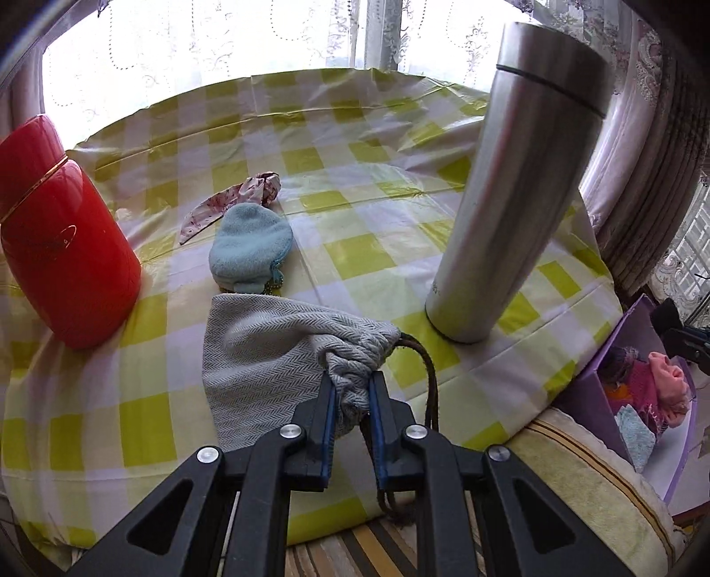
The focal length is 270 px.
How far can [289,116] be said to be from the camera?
385mm

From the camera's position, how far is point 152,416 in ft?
0.516

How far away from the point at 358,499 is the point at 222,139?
19.45 inches

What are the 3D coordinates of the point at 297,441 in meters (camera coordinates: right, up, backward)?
(-0.016, -0.040, -0.074)

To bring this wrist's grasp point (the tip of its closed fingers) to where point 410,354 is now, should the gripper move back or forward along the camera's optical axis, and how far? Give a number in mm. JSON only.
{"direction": "forward", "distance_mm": 70}

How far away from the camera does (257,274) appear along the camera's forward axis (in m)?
0.218

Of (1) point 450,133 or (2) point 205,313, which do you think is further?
(1) point 450,133

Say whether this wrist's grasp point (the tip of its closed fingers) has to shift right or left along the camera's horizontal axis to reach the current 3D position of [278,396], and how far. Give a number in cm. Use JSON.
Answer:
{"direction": "left", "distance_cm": 3.5}

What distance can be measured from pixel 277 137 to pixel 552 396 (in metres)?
0.501

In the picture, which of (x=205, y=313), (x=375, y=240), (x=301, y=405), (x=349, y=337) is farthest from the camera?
(x=375, y=240)

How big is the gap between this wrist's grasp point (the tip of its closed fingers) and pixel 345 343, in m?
0.021

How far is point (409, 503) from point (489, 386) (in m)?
0.105

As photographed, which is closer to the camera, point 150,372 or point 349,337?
point 349,337

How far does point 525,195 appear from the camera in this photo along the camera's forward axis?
10.6 cm

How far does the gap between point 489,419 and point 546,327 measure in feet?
0.402

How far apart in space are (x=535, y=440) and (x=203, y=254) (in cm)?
35.7

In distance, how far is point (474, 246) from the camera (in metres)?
0.147

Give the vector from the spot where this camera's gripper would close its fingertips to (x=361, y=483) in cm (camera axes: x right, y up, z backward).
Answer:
(0.8, -7.4, -1.3)

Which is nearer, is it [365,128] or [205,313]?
[205,313]

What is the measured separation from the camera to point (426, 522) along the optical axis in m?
0.047

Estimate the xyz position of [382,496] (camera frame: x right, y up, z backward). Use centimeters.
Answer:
(2.0, -11.6, -13.8)

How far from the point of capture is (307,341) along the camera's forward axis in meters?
0.128

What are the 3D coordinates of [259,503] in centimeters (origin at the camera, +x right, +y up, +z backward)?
(-2.1, -4.6, -4.9)

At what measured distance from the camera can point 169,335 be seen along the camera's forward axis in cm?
20.2

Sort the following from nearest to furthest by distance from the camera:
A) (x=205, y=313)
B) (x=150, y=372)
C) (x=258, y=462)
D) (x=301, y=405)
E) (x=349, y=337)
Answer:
(x=258, y=462)
(x=301, y=405)
(x=349, y=337)
(x=150, y=372)
(x=205, y=313)

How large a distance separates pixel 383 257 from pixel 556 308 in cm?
19.9

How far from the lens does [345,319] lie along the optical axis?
0.132 m
